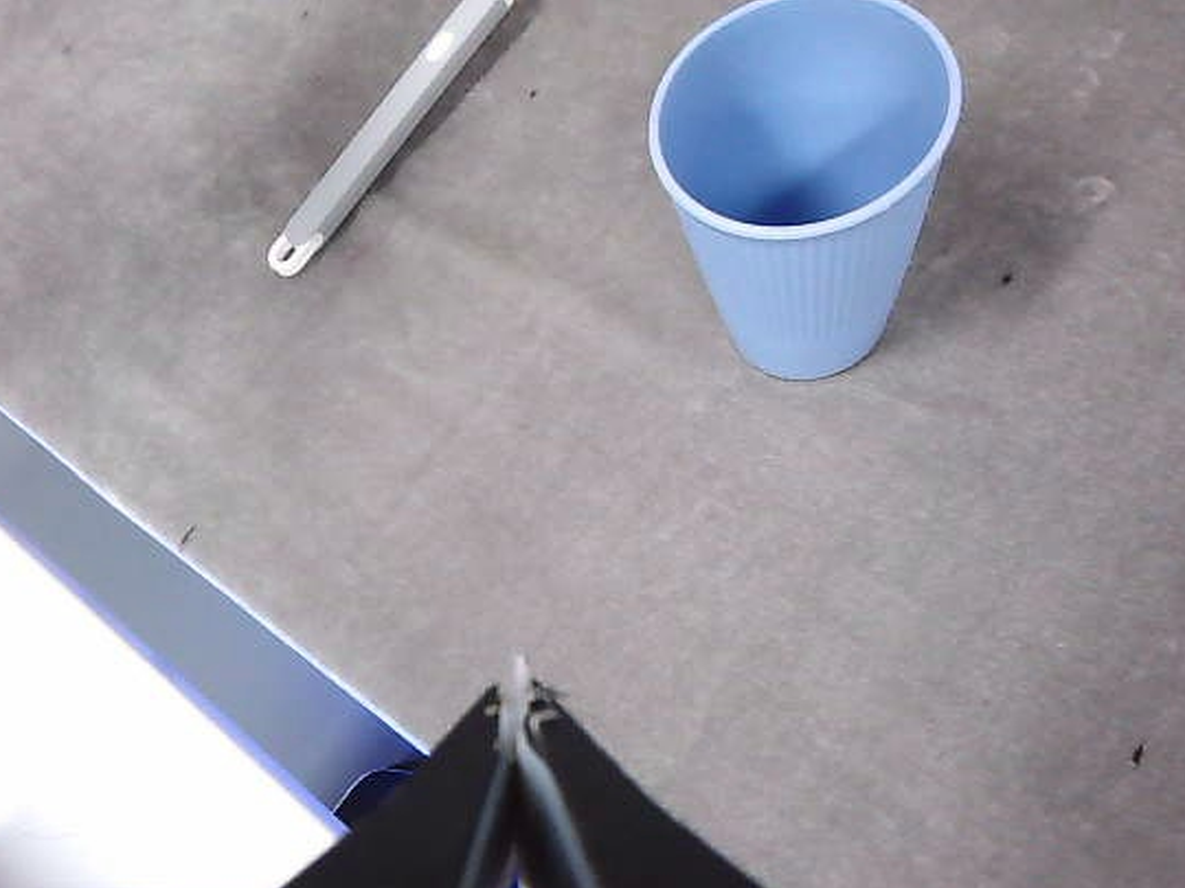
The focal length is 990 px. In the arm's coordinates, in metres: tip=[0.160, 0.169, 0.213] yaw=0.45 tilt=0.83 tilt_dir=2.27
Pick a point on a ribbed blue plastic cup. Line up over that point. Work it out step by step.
Ribbed blue plastic cup: pixel (804, 117)
Going straight down, the gripper lands at: (677, 860)
Error right in the image ≈ 0.061 m
Error up in the image ≈ 0.209 m
Image right, in the arm's axes = (cos(yaw), sin(yaw)) = (cos(0.45), sin(0.45)) = (0.900, 0.435)
Image up, in the arm's axes = (-sin(yaw), cos(yaw)) = (-0.435, 0.900)
Move = error right × image right + error up × image up = 0.061 × (0.900, 0.435) + 0.209 × (-0.435, 0.900) = (-0.036, 0.215) m
Goal = tip + move = (0.160, 0.169) + (-0.036, 0.215) = (0.124, 0.384) m
Length of the move = √((-0.036)² + 0.215²) = 0.218 m
Already lined up (within 0.02 m)? 0.218 ≥ 0.02, so no
